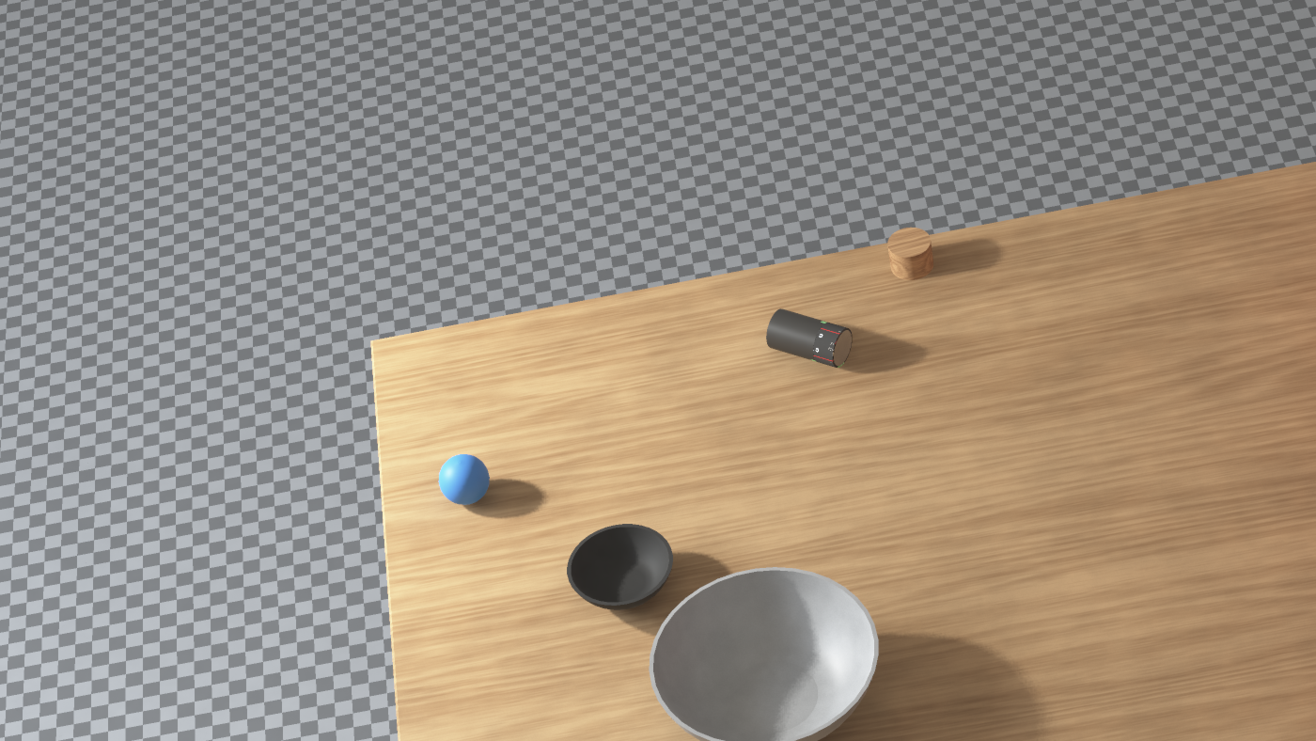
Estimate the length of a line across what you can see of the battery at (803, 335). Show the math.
True size ≈ 6.9 cm
Endpoints: (768, 325), (850, 350)
Size in pixels = sqrt((850 - 768)^2 + (350 - 325)^2) = 86 px
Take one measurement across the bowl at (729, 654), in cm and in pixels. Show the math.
True size ≈ 16.5 cm
Endpoints: (650, 654), (877, 654)
Size in pixels = 877 - 650 = 227 px
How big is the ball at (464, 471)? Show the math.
True size ≈ 3.9 cm
Endpoints: (464, 454), (464, 504)
Size in pixels = 504 - 454 = 50 px
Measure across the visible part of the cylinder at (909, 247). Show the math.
True size ≈ 4.3 cm
Endpoints: (907, 227), (914, 279)
Size in pixels = sqrt((914 - 907)^2 + (279 - 227)^2) = 52 px
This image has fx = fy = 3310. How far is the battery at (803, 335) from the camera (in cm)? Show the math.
Depth = focal length * true size / size in pixels = 3310 * 6.9 / 86 = 265.6 cm
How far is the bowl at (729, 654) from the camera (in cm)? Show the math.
Depth = focal length * true size / size in pixels = 3310 * 16.5 / 227 = 240.6 cm
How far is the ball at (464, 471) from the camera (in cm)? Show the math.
Depth = focal length * true size / size in pixels = 3310 * 3.9 / 50 = 258.2 cm
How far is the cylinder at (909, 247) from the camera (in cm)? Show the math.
Depth = focal length * true size / size in pixels = 3310 * 4.3 / 52 = 273.7 cm
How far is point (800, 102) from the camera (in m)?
4.164
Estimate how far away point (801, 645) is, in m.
2.442
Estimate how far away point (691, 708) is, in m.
2.405
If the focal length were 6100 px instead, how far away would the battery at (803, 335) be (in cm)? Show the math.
Depth = focal length * true size / size in pixels = 6100 * 6.9 / 86 = 489.4 cm
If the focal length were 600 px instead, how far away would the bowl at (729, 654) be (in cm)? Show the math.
Depth = focal length * true size / size in pixels = 600 * 16.5 / 227 = 43.6 cm
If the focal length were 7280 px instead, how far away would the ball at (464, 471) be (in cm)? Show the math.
Depth = focal length * true size / size in pixels = 7280 * 3.9 / 50 = 567.8 cm
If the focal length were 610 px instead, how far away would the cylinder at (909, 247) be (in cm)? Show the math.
Depth = focal length * true size / size in pixels = 610 * 4.3 / 52 = 50.4 cm
